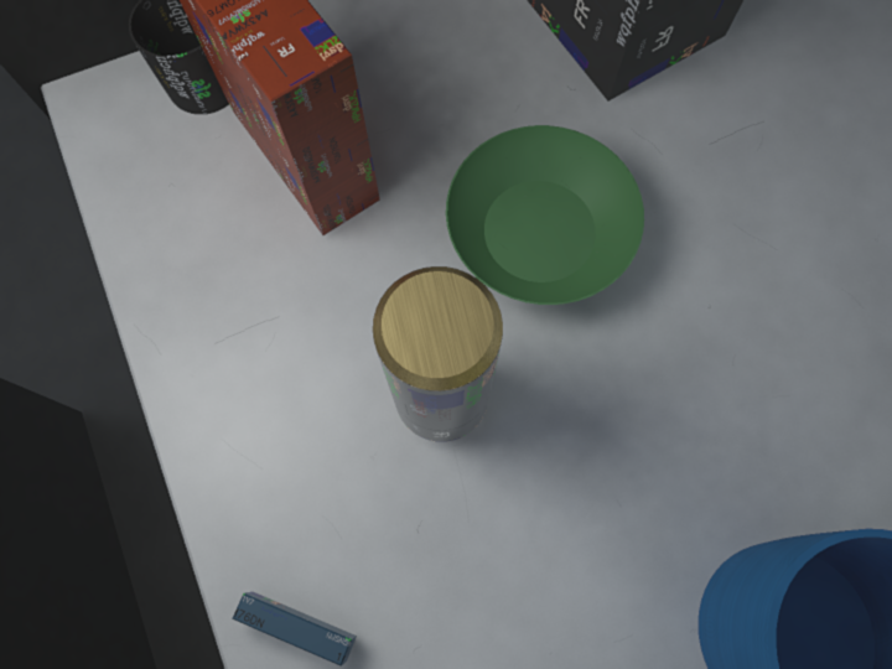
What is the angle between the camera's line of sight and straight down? 17°.
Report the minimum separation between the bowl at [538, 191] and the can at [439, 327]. 1.3 inches.
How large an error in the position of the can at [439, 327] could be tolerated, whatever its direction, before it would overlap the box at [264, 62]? 3.8 inches.
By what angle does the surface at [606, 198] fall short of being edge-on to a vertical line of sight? 45°.
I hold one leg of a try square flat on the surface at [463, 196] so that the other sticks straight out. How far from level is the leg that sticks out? 41°.
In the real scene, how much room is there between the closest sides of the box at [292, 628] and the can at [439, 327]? 4.2 inches.
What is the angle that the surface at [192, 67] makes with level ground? 89°.
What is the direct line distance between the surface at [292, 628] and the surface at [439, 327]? 7.1 inches.
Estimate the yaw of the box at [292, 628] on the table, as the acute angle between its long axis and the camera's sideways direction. 21°.
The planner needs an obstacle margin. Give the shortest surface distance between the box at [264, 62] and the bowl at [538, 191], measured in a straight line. 1.7 inches.
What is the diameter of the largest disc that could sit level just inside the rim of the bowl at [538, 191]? 4.4 inches.
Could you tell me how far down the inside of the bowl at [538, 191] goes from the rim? 1.0 inches.
